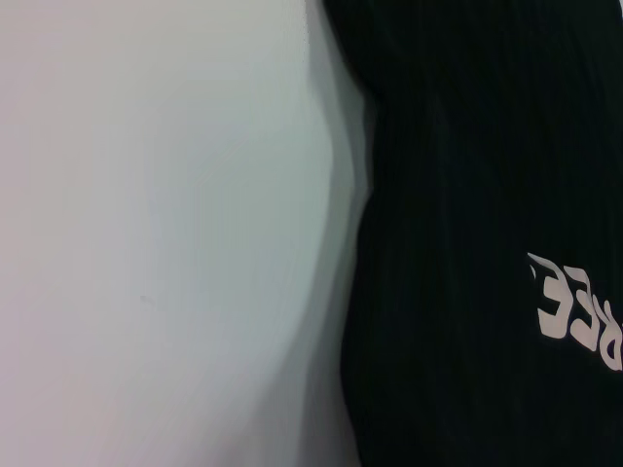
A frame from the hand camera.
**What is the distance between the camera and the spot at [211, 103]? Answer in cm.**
23.6 cm.

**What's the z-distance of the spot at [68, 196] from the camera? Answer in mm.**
182 mm.

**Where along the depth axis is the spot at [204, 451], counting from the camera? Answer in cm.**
18.3 cm.

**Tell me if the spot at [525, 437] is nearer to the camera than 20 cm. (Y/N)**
N.

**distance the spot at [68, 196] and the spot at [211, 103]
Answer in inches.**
3.0 in.

